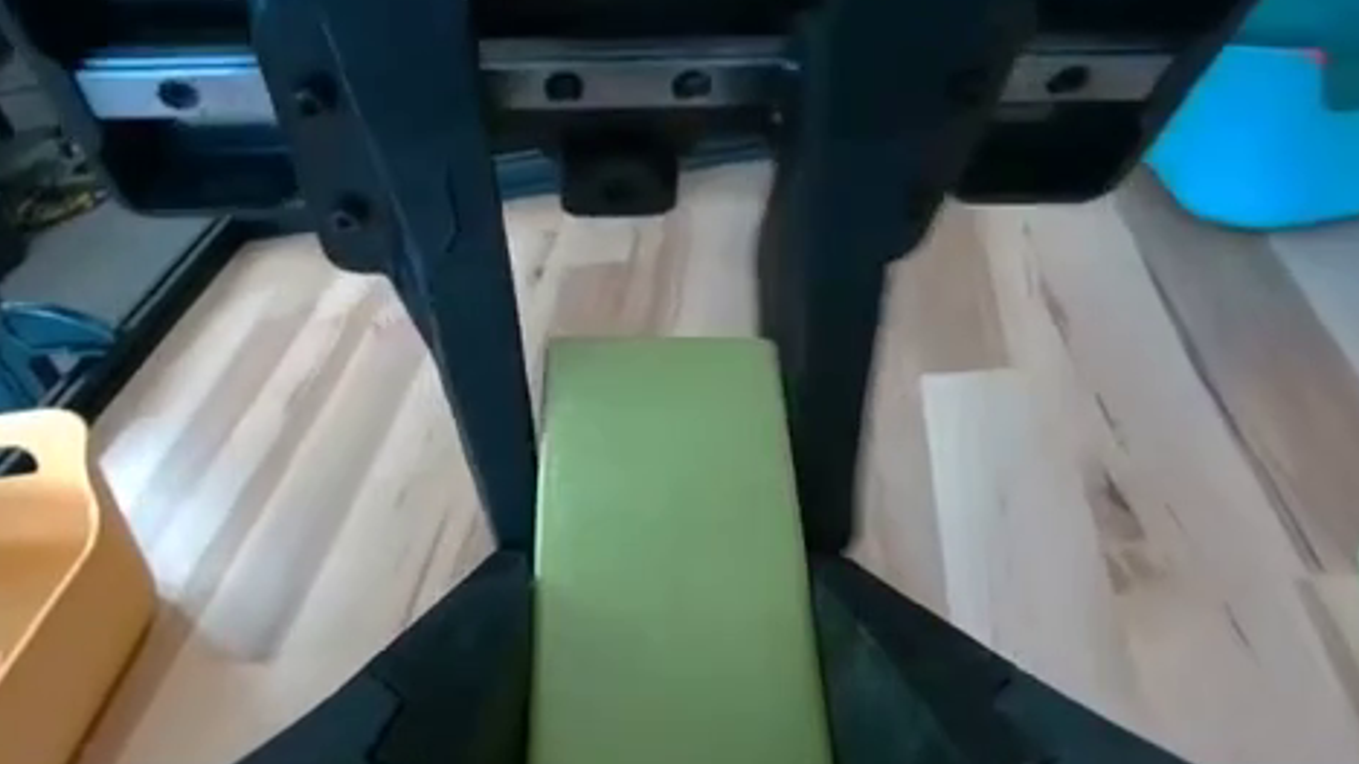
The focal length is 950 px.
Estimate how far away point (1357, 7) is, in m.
0.414
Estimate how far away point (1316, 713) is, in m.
0.224
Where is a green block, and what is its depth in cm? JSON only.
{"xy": [678, 739], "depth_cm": 8.8}
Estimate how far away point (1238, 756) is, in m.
0.221
